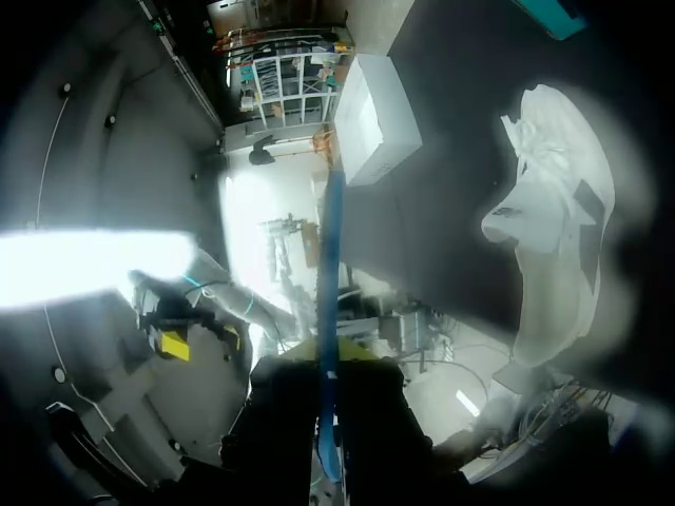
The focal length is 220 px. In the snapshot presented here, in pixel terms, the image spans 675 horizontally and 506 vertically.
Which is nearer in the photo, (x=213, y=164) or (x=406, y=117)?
(x=406, y=117)

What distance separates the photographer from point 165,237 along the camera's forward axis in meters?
2.84

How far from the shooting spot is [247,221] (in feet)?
14.75

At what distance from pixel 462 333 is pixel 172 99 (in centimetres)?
494.3

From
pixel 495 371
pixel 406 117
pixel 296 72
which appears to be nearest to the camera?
pixel 406 117

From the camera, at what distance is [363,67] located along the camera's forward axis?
39.1 centimetres

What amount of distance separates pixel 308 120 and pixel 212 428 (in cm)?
669.4

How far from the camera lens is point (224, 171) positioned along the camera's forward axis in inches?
172.60

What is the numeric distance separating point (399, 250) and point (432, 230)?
215mm

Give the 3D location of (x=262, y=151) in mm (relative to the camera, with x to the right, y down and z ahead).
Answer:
(-1531, -2336, 4425)

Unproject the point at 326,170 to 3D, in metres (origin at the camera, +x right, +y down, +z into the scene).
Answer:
(-0.097, -1.918, 4.738)

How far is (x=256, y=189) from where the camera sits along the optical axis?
453.1cm

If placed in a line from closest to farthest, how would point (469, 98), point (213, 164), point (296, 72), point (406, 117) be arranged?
point (469, 98)
point (406, 117)
point (296, 72)
point (213, 164)

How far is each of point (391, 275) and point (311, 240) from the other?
3.82 meters

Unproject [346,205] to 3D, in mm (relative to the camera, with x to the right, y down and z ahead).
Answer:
(92, -298, 1282)

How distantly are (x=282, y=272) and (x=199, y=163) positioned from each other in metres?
3.95

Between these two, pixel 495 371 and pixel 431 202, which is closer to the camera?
pixel 431 202

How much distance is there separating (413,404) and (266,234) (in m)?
2.85

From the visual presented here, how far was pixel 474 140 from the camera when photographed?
0.27 metres

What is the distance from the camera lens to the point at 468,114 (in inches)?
10.21

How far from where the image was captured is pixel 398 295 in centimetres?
233.7

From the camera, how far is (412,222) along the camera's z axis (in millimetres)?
560
